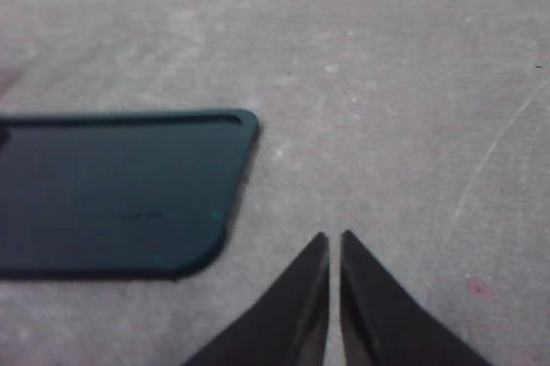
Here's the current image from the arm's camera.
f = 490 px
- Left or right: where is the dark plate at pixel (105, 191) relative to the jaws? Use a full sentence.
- To bring the tool in line with the dark plate at pixel (105, 191), nudge it left.
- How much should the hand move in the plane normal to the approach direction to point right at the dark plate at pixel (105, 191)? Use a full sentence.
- In the tool frame, pointing the fingers straight at the dark plate at pixel (105, 191) calls for a shift of 150 millimeters to the left and 84 millimeters down.
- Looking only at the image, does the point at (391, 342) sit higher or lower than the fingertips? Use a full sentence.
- The point at (391, 342) is lower in the image.
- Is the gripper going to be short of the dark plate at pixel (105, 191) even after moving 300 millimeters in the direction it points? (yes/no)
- No.
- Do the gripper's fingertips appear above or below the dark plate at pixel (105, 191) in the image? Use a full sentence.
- In the image, the gripper's fingertips are below the dark plate at pixel (105, 191).
